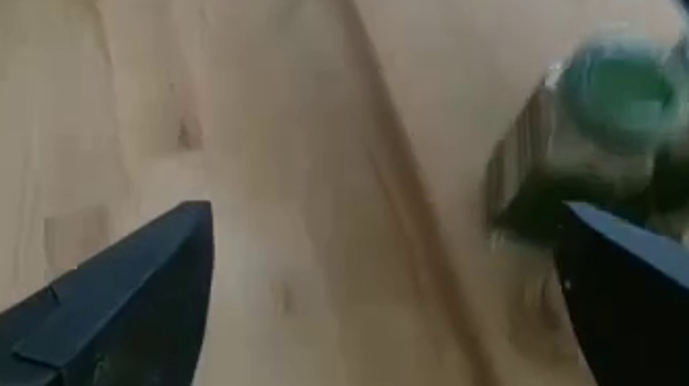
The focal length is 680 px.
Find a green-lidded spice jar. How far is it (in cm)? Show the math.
Pixel: (606, 111)
Endpoints: (526, 106), (650, 183)
Apparent span = √((650 - 526)² + (183 - 106)²) = 146 px
Physical span ≈ 5.4 cm
Distance = focal length · physical span / apparent span = 680 · 5.4 / 146 = 25.2 cm
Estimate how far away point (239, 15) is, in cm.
42.4
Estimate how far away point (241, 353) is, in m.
0.318
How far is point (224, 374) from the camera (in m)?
0.313
